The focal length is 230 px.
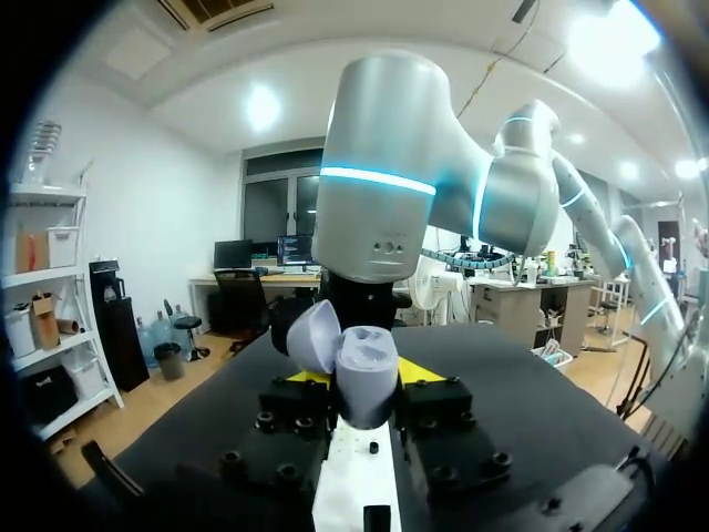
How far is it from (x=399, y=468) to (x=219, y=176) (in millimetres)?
3556

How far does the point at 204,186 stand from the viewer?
92.24 inches

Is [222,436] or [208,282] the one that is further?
[208,282]

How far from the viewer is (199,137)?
2.034 meters

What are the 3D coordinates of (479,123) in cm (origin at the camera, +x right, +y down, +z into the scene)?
(134.8, -174.3, 210.9)

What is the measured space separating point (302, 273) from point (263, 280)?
0.465 m

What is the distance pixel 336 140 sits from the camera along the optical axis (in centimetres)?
14.9

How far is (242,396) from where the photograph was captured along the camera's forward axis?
0.305 metres

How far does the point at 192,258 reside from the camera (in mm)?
2209

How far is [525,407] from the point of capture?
241mm

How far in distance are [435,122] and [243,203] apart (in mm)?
3507

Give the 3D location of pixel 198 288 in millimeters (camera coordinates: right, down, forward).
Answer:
(-2017, 214, 2307)

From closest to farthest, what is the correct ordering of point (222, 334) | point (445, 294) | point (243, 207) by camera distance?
point (445, 294), point (222, 334), point (243, 207)

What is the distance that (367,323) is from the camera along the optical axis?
0.205 m

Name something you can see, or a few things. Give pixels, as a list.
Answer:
- case (366,366)

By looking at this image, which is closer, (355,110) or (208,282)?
(355,110)

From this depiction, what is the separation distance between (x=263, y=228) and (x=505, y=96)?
11.191ft

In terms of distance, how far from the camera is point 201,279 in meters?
2.142
